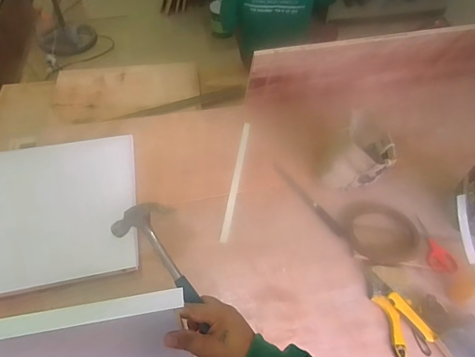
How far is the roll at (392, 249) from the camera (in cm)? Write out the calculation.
Opposite edges: (340, 213), (417, 252)
True size across the view ≈ 23.7 cm
Apparent size = √((417 - 340)² + (252 - 213)²) = 86 px
Focal length ≈ 350 px
Depth = focal length × true size / apparent size = 350 × 23.7 / 86 = 96.5 cm
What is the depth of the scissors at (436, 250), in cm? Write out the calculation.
Opposite edges: (417, 220), (458, 265)
True size across the view ≈ 16.0 cm
Apparent size = √((458 - 417)² + (265 - 220)²) = 61 px
Depth = focal length × true size / apparent size = 350 × 16.0 / 61 = 91.8 cm
